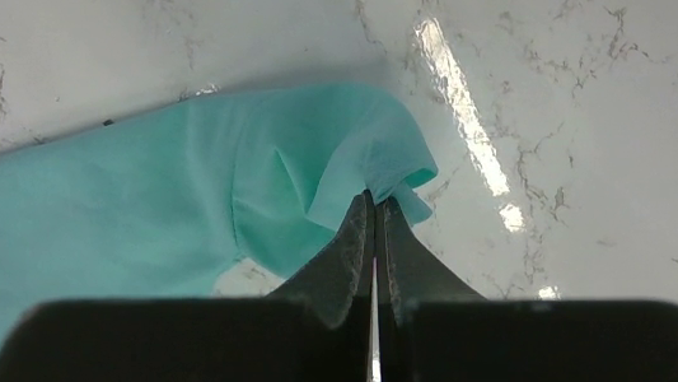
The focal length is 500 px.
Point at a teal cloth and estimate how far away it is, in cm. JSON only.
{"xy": [140, 206], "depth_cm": 25.4}
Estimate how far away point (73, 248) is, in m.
0.261
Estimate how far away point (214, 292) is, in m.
0.276
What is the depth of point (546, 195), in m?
0.267
